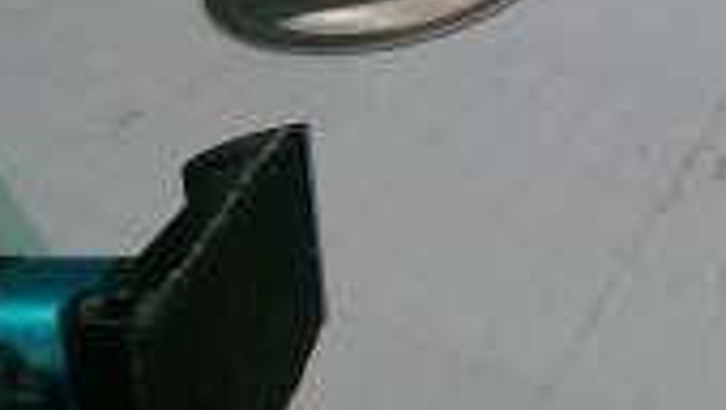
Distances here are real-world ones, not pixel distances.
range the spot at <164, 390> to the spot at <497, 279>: 17.3 centimeters
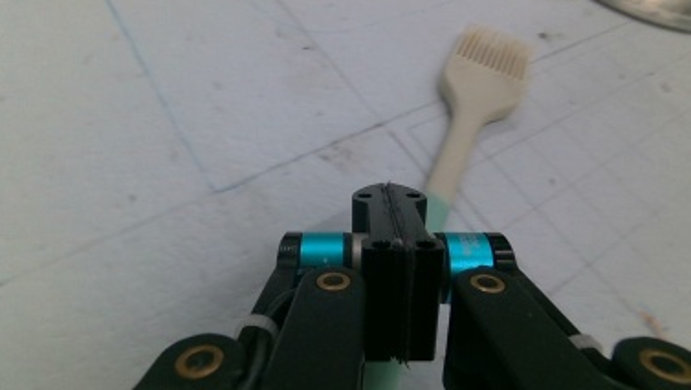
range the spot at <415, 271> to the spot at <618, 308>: 8.8 centimeters
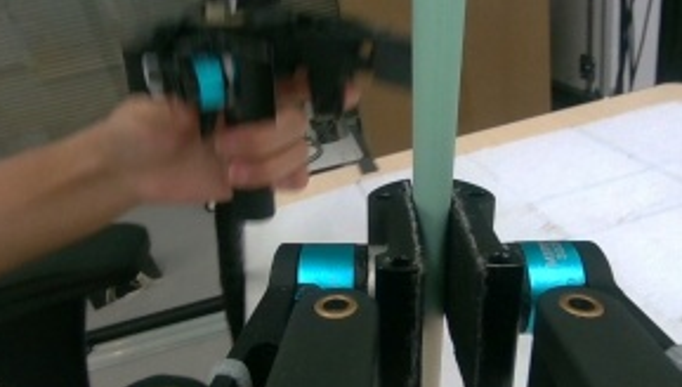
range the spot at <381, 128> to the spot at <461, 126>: 33.1 centimeters
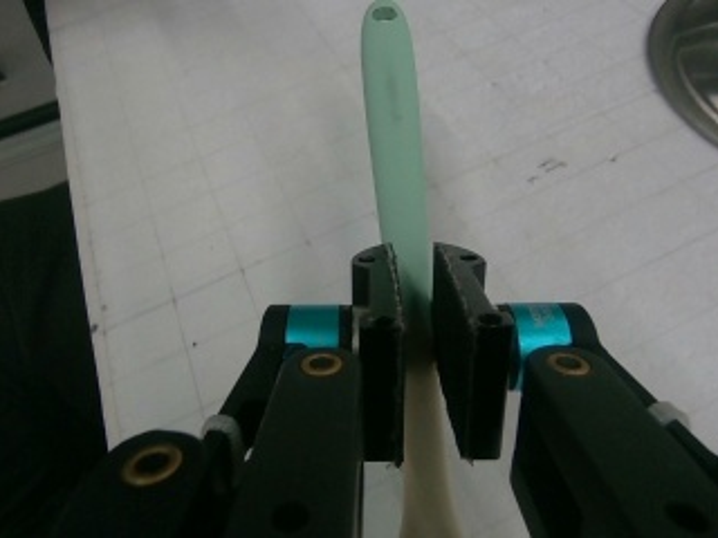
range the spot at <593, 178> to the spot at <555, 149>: 1.8 centimeters
